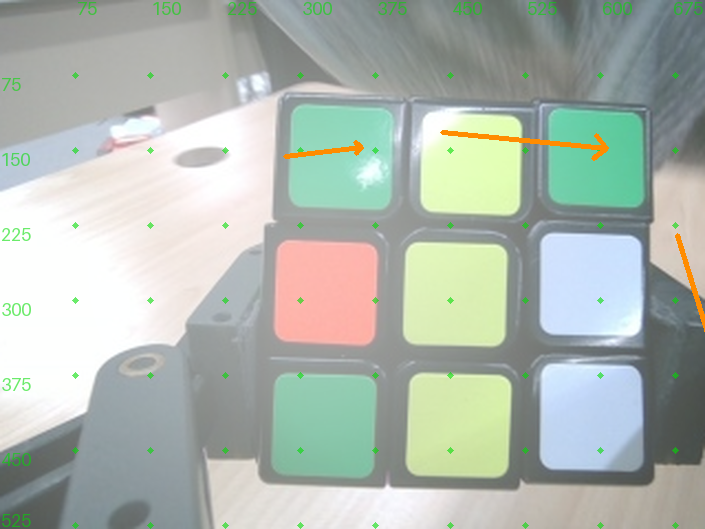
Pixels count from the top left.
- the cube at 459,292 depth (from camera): 7 cm.
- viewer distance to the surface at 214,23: 173 cm.
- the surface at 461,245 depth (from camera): 7 cm.
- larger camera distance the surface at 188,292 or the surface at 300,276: The surface at 188,292.
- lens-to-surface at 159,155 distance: 47 cm.
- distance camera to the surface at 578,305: 7 cm.
